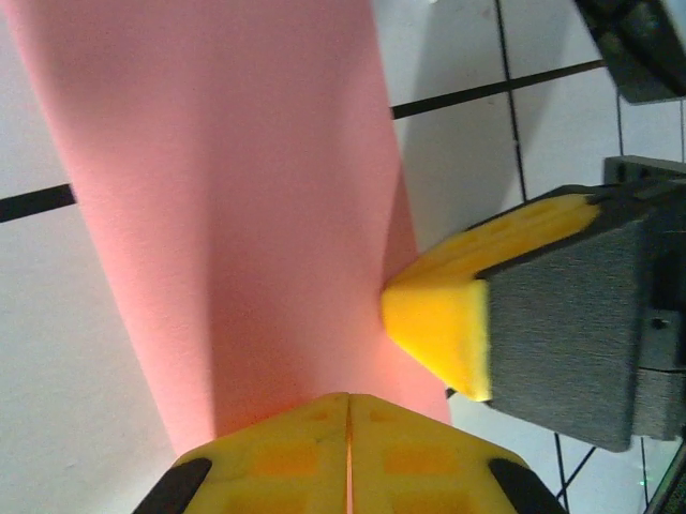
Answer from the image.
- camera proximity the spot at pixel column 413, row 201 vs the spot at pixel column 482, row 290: The spot at pixel column 482, row 290
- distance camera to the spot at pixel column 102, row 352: 0.087 m
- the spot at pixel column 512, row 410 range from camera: 0.106 m
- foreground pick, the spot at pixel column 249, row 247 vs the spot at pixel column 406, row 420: The spot at pixel column 406, row 420
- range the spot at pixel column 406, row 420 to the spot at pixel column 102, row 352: 0.063 m
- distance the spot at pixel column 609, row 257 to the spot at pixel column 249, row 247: 0.081 m
